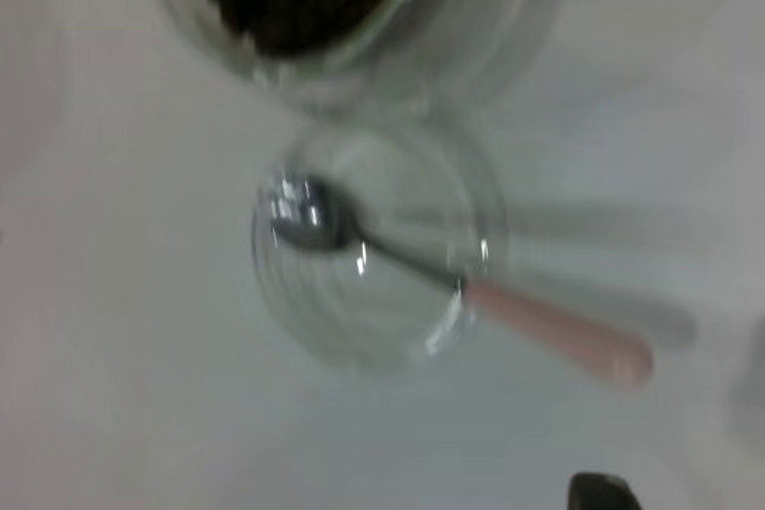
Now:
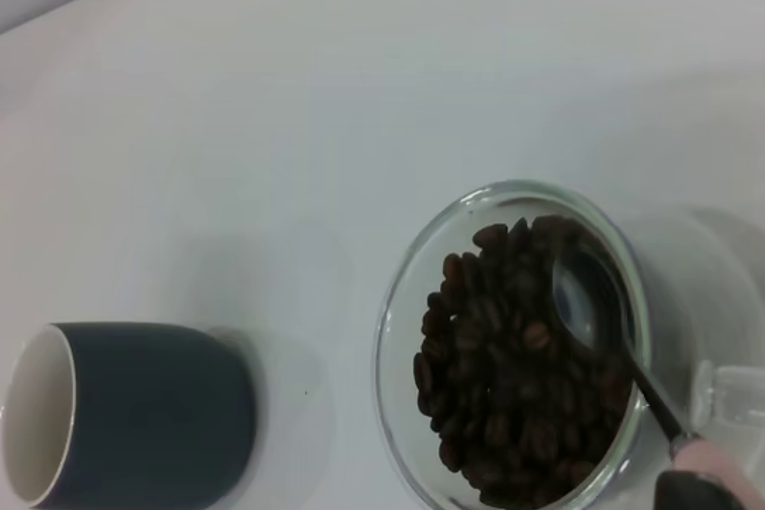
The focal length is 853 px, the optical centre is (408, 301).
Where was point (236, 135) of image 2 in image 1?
out of view
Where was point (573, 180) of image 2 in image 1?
out of view
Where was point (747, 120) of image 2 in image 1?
out of view
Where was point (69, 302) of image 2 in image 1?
out of view
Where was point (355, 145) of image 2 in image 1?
out of view
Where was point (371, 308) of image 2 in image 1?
out of view
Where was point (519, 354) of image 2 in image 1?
out of view
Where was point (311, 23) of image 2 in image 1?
out of view
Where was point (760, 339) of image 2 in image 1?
out of view
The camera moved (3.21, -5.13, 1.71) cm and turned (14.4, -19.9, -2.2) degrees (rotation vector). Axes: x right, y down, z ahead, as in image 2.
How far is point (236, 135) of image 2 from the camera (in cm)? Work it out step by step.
Match in image 1: out of view, so can't triangulate
Depth by eye ≈ 46.4 cm
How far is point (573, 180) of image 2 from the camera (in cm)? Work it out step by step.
Match in image 1: out of view, so can't triangulate
Depth by eye ≈ 30.2 cm
